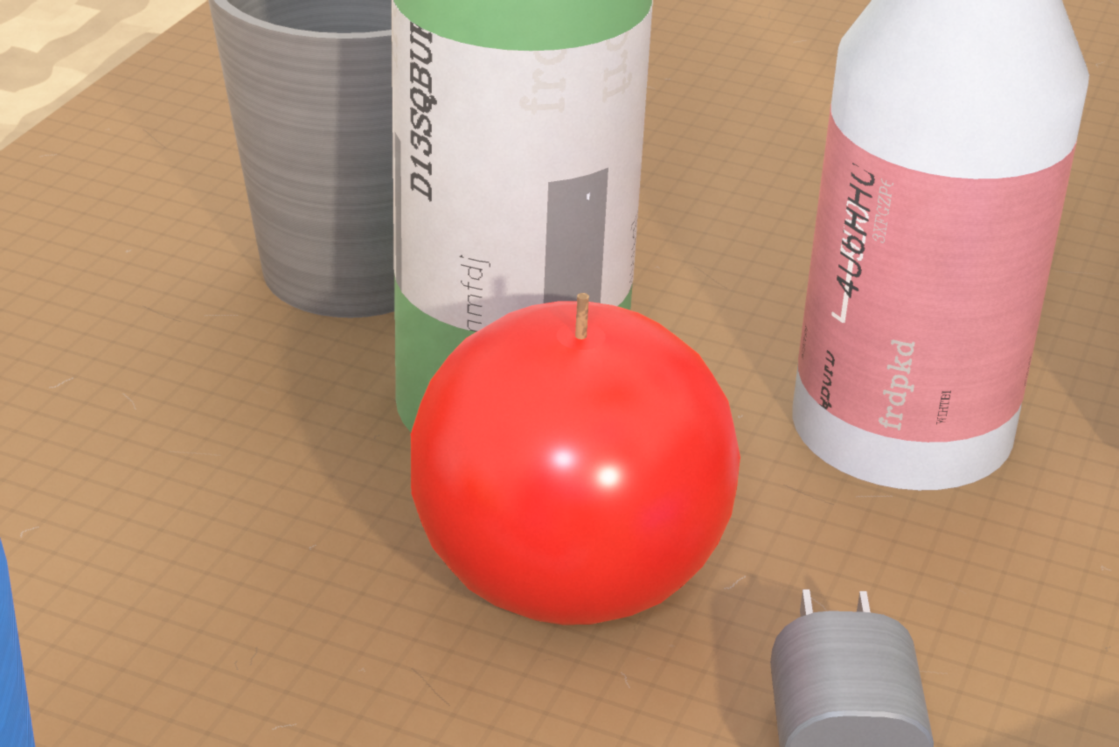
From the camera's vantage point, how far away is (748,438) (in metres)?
0.525

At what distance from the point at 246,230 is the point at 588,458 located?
212 millimetres

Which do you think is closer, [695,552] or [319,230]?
[695,552]

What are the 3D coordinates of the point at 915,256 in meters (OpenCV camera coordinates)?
(0.083, -0.027, 0.472)

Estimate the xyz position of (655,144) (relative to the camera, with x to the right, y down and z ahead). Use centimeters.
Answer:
(3.1, -7.3, 65.2)

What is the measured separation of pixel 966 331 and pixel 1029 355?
2.9 cm

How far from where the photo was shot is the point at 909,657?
426 millimetres

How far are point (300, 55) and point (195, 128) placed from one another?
5.94 inches

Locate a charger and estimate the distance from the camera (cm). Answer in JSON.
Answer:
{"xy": [848, 680], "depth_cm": 41.4}

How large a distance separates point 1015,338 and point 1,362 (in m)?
0.263

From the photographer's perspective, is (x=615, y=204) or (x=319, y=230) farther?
(x=319, y=230)

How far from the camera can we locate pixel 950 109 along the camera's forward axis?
0.451 metres

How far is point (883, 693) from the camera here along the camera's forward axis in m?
0.411

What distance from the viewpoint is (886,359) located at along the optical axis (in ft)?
1.610

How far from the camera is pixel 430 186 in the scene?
473mm

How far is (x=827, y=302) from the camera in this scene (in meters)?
0.498

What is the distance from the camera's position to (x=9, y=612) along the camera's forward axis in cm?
18.9
